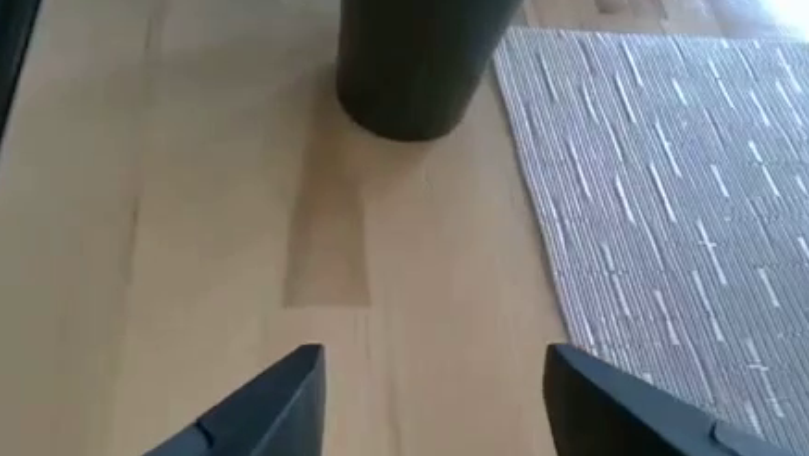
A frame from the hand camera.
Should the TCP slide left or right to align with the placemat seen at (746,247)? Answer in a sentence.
The side of the gripper that the placemat seen at (746,247) is on is the right.
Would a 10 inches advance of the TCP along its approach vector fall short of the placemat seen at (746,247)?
no
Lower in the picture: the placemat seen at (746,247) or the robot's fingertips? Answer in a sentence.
In the picture, the robot's fingertips appear lower than the placemat seen at (746,247).
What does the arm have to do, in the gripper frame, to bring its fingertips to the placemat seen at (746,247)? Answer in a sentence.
The hand-frame displacement from the fingertips to the placemat seen at (746,247) is 0.146 meters right, 0.027 meters down and 0.149 meters forward.
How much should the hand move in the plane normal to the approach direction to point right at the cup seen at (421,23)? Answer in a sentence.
Aligning the claw with the cup seen at (421,23) in the gripper's own frame takes 0.002 meters right and 0.061 meters up.
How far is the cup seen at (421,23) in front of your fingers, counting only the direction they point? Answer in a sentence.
The forward offset of the cup seen at (421,23) from the gripper's fingertips along the gripper's pointing direction is 0.126 meters.
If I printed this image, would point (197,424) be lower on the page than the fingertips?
Yes.
